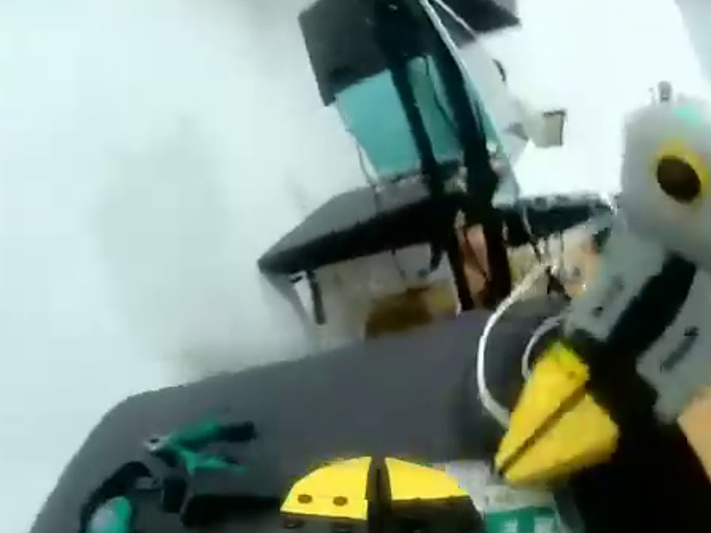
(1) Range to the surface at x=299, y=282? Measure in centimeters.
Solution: 120.2 centimeters
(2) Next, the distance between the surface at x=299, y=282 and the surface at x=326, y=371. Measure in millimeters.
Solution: 899 millimeters
